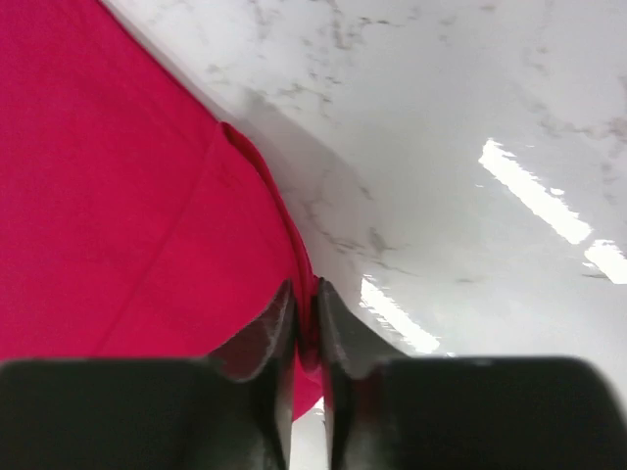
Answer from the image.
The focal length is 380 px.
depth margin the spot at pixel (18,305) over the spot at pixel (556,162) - 0.09 m.
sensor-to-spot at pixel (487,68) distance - 0.13 m.
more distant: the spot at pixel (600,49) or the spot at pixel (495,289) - The spot at pixel (495,289).
